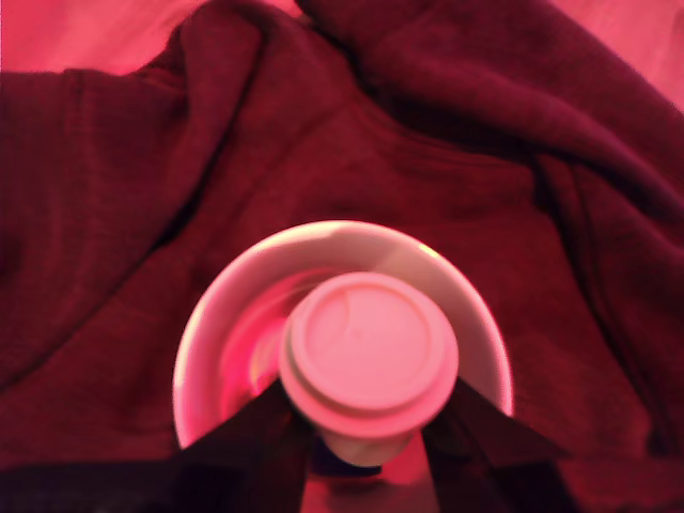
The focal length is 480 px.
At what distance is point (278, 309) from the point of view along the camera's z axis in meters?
0.154

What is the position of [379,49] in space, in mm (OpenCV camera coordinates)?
(15, -94, 216)

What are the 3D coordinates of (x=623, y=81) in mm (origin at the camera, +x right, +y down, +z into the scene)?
(138, -89, 241)

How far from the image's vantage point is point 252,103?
217 millimetres

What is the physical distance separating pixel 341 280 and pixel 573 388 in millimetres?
142

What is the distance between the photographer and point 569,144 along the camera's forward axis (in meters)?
0.208

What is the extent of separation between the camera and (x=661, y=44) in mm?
277

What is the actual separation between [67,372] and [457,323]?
0.139m

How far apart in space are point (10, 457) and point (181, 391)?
0.330ft

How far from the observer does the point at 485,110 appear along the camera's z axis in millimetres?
212

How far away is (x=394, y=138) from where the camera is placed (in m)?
0.226

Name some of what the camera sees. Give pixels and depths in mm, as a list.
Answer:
- coffee cup [214, 320]: 124 mm
- pale capsule [369, 352]: 96 mm

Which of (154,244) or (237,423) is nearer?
(237,423)

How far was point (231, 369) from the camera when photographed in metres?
0.140

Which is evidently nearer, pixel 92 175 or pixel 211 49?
pixel 92 175

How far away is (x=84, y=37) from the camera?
0.235 metres

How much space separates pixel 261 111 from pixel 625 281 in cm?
17.5

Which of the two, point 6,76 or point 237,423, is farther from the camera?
point 6,76
